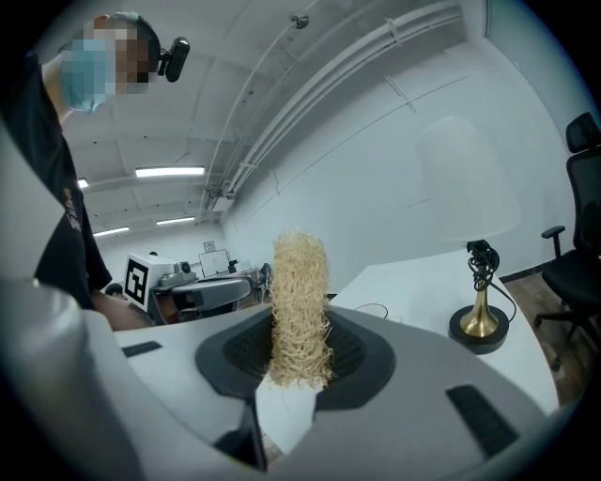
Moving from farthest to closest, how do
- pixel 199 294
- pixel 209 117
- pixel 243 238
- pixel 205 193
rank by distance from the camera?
1. pixel 243 238
2. pixel 205 193
3. pixel 209 117
4. pixel 199 294

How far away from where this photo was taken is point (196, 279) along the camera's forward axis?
199 mm

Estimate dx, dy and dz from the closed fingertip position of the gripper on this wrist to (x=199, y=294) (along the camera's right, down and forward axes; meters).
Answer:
(-0.112, 0.014, 0.032)

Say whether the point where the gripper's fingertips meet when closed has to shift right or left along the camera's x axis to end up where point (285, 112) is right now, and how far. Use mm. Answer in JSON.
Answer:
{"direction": "left", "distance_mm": 186}

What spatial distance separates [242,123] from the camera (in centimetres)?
213.1

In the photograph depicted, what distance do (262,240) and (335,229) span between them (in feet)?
6.777

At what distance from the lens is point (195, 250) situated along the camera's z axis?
4597 mm

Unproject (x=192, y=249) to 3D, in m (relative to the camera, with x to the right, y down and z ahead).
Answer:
(-4.048, 0.450, 4.530)

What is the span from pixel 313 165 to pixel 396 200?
126.9 centimetres

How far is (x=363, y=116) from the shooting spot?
1310 mm

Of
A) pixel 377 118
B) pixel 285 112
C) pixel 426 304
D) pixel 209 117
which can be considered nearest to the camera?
pixel 426 304

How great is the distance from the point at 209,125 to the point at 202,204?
239.6cm

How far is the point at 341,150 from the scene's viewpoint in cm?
163.2

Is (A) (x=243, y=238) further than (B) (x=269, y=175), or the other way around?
(A) (x=243, y=238)

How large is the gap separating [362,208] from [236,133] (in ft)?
8.969

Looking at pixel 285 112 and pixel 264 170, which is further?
pixel 264 170

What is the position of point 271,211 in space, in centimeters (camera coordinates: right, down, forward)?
(-62.3, -54.0, 292.6)

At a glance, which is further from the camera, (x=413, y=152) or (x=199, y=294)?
(x=413, y=152)

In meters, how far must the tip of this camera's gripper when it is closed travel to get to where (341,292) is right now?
0.579

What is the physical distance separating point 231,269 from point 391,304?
508.7 centimetres

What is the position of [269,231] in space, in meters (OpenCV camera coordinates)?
(-0.728, -0.132, 3.138)

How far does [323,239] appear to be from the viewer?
2.134 metres

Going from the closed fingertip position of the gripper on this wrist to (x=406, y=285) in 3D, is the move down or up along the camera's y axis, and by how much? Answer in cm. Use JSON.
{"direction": "down", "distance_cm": 13.0}

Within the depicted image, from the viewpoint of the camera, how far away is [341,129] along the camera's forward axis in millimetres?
1548

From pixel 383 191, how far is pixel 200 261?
5.778m

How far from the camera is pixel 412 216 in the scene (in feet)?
4.094

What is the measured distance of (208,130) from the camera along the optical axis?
6.341ft
